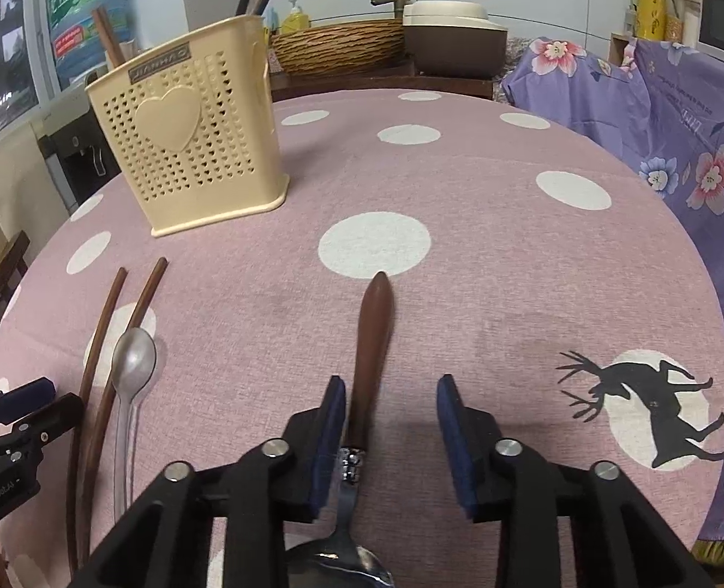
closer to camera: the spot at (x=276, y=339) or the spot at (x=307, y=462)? The spot at (x=307, y=462).
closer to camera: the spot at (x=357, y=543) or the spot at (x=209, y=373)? The spot at (x=357, y=543).
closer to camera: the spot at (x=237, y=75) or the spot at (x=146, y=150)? The spot at (x=237, y=75).
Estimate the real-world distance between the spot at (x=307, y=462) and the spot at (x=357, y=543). About 5.1 centimetres.
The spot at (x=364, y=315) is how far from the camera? About 16.5 centimetres.
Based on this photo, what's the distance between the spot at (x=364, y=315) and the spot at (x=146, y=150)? About 21.2 centimetres.
